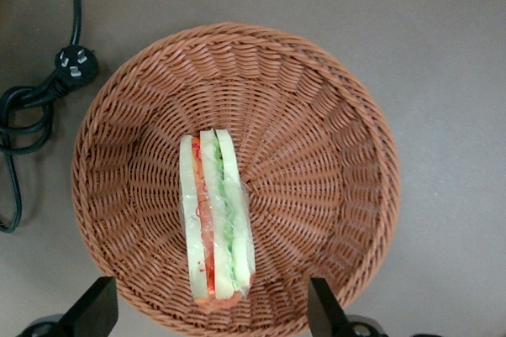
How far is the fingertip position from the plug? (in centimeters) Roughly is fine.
That's about 26 cm.
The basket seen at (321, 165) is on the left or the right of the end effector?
Right, that's it.
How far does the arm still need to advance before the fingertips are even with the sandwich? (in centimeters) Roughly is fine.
9 cm along the approach axis.
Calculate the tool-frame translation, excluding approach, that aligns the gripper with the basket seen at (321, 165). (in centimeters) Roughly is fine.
You'd move 9 cm to the right and 4 cm up.
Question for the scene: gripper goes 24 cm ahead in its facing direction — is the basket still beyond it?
no
